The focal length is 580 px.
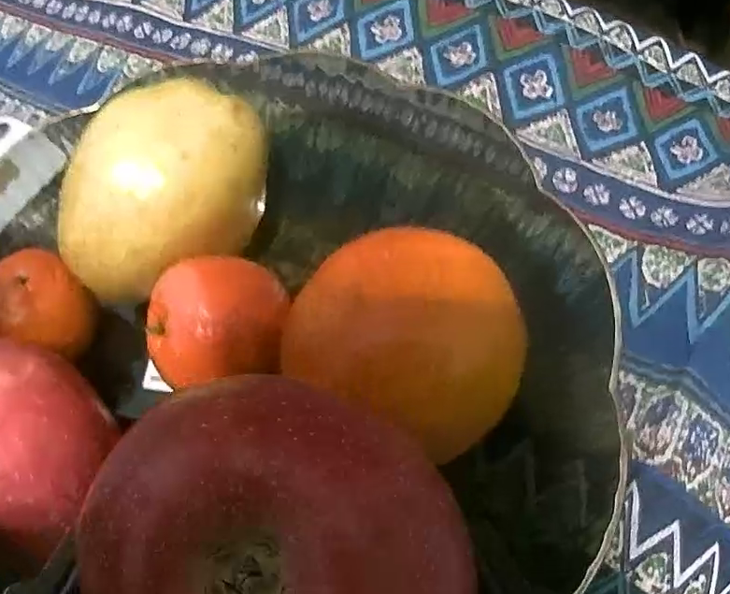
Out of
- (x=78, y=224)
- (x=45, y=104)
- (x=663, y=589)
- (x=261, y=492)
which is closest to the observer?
(x=261, y=492)

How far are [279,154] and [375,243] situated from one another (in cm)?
7.9

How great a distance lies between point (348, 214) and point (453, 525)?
13.9cm

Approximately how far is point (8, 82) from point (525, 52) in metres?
0.281

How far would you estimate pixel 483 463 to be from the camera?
145 millimetres

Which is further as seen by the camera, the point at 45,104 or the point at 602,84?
the point at 45,104

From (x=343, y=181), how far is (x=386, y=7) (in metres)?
0.115

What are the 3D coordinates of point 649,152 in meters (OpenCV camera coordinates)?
(0.117, -0.062, 0.212)

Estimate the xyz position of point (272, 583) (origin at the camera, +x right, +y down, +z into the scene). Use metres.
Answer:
(-0.011, 0.036, 0.066)

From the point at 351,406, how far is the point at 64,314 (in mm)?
132

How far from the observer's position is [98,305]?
0.192 meters

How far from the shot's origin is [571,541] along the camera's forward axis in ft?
0.375

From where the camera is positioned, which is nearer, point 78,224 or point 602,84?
point 78,224

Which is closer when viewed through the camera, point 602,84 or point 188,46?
point 602,84

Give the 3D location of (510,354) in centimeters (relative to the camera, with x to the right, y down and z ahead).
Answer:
(3.6, 1.3, 13.8)

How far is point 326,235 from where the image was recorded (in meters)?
0.209

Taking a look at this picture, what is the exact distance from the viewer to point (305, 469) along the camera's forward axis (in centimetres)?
7.3

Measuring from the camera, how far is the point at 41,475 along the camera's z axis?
0.127m

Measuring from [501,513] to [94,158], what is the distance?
0.155m

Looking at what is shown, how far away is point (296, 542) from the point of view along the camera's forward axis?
0.068 meters

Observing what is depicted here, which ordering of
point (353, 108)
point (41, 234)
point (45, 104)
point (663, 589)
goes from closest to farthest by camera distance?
point (663, 589) < point (353, 108) < point (41, 234) < point (45, 104)

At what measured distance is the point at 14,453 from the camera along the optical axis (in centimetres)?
12.4

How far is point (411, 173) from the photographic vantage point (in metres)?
0.186
